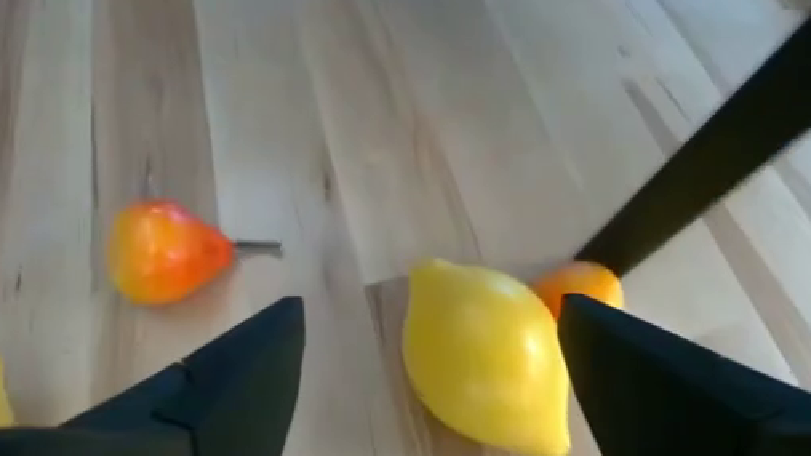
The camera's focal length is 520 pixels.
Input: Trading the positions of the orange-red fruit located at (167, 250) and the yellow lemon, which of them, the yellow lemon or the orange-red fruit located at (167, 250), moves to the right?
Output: the orange-red fruit
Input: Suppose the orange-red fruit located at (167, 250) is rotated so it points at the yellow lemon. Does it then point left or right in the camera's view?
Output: right
